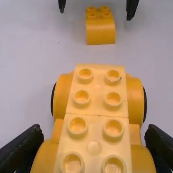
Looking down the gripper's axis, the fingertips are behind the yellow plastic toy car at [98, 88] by 0.008 meters.
